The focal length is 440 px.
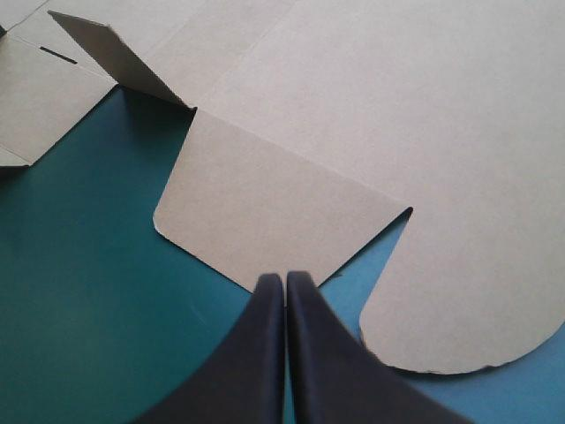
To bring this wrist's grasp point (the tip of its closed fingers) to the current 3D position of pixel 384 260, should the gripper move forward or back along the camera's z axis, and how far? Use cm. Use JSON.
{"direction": "forward", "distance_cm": 14.8}

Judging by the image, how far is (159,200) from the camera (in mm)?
314

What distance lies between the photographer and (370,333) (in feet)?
0.808

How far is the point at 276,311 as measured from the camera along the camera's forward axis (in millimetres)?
94

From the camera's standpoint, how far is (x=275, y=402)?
64mm

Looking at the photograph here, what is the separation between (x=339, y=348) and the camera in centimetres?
7.9

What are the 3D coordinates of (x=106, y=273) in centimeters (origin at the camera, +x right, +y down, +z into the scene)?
(-11.3, 5.5, 28.8)

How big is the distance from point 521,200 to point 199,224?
0.209m

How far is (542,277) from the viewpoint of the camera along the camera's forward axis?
0.251 metres

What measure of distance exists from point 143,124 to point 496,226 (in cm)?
27.0

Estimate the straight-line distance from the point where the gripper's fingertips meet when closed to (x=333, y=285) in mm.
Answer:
150

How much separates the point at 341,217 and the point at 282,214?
40 mm

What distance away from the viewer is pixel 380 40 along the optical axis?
374 mm

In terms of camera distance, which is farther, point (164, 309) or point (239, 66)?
point (239, 66)

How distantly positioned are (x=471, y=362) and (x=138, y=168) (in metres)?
0.255

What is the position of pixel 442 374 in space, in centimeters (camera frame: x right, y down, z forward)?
(8.6, 9.7, 23.1)

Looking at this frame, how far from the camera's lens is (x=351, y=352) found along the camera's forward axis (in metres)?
0.078

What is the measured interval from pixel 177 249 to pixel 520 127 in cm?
25.1

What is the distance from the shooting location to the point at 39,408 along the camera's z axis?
24.8 cm

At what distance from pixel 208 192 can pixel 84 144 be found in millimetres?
120

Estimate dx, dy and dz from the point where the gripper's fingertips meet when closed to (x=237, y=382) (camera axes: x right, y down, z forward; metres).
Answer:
(-0.008, -0.001, -0.051)

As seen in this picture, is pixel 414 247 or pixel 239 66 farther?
pixel 239 66

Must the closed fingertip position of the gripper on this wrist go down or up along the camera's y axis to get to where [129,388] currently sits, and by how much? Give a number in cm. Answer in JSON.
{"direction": "down", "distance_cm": 8.0}

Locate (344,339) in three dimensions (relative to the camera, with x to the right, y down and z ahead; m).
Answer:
(0.012, 0.028, 0.082)
